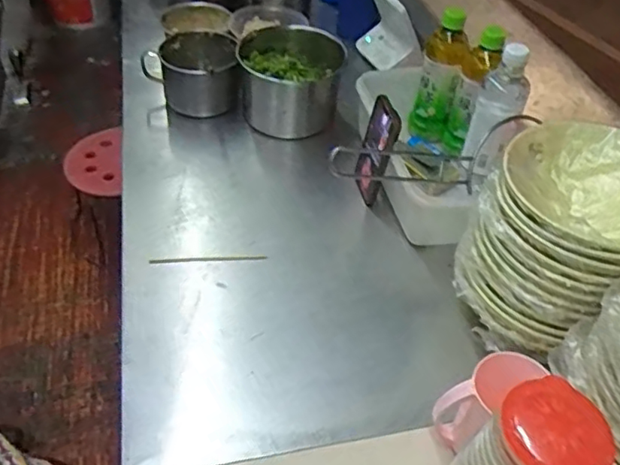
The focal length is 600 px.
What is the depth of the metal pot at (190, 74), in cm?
100.0
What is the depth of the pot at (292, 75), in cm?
100.6
